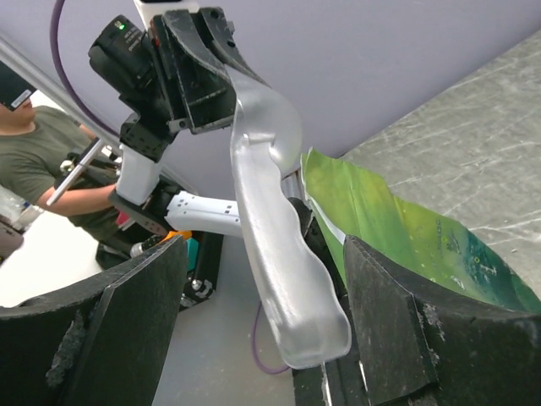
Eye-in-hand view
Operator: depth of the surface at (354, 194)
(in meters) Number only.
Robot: 0.241
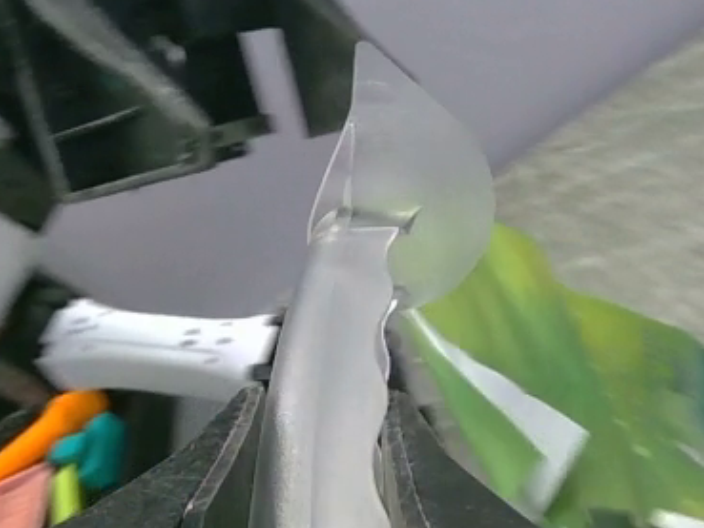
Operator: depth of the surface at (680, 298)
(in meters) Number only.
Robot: 0.551
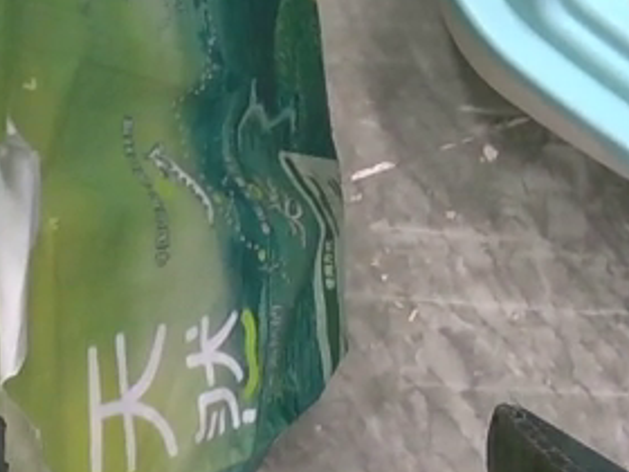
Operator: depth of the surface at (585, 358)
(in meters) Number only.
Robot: 0.374
